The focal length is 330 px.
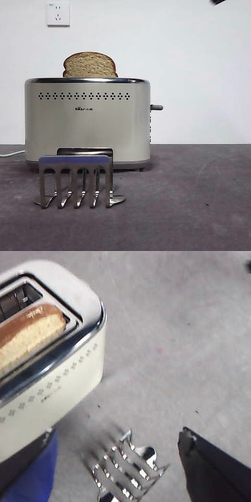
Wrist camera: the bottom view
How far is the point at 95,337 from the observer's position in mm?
415

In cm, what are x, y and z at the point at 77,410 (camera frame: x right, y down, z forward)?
(-8.0, 5.7, 54.6)

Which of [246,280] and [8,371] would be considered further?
[246,280]

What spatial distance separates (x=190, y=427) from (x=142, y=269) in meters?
0.368

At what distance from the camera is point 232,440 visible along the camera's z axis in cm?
54.1

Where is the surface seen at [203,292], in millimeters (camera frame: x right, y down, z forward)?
(165, -177, 696)

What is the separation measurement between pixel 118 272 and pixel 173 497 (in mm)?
466

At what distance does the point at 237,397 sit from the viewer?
0.579 meters

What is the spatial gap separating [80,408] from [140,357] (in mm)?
148

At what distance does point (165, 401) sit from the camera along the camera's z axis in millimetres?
567

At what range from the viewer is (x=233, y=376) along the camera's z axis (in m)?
0.600

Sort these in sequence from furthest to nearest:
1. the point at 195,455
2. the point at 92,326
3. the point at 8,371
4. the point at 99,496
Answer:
the point at 99,496, the point at 92,326, the point at 8,371, the point at 195,455

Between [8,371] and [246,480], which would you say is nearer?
[246,480]

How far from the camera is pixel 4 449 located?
44.3 cm

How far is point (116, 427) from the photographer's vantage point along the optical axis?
0.538 metres

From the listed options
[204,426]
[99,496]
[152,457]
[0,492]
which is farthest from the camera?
[204,426]

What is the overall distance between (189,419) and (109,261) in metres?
0.394

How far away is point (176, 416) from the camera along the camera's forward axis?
554 millimetres

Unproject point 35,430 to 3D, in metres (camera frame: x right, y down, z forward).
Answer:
(-0.129, 0.077, 0.469)

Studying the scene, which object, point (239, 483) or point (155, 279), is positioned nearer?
point (239, 483)

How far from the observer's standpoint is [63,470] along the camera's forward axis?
1.633 ft

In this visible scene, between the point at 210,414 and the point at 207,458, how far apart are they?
47.4 centimetres

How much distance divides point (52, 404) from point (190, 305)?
374 mm
